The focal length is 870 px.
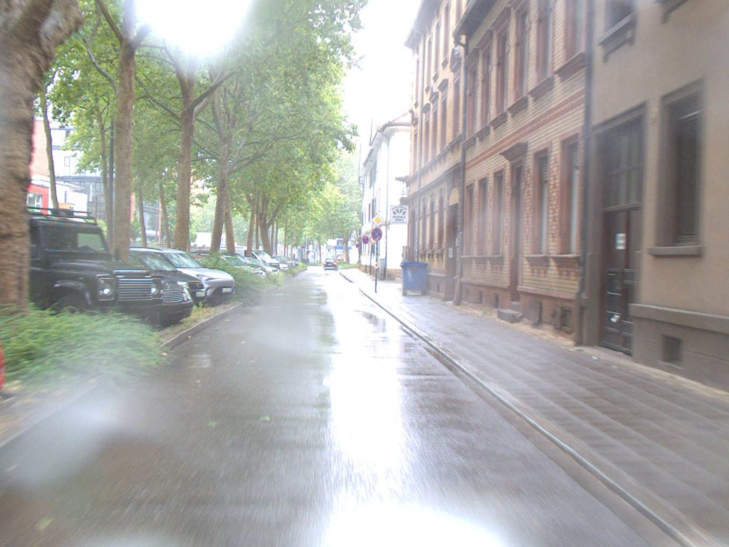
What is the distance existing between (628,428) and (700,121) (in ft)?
15.9

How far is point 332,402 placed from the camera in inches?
373

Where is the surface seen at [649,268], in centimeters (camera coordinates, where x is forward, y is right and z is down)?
(1222, 396, -7)

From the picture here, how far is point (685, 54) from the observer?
37.0 ft

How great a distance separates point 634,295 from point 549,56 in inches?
268

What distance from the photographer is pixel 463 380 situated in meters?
11.3

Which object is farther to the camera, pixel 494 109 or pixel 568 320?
pixel 494 109

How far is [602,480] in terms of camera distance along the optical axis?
6.40 m

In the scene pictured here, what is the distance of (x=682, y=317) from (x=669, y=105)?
2727 millimetres

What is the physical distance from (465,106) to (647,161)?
50.8ft

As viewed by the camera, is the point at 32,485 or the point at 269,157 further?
the point at 269,157

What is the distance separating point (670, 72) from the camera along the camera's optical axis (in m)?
11.7

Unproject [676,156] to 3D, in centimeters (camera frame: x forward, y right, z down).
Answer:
(1164, 414, -148)

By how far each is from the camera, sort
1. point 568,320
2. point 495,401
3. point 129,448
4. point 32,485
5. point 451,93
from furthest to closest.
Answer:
point 451,93, point 568,320, point 495,401, point 129,448, point 32,485

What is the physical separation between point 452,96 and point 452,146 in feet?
5.47

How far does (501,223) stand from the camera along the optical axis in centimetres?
2281

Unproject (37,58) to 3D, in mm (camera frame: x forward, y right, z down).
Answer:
(11378, -4331, -2718)

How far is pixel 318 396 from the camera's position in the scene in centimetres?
993

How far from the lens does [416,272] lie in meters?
35.2

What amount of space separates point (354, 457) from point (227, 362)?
20.1ft

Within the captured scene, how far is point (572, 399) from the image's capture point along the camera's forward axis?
969cm

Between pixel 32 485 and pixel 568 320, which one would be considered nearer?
pixel 32 485

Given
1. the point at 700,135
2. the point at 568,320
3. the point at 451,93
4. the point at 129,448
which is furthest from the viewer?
the point at 451,93
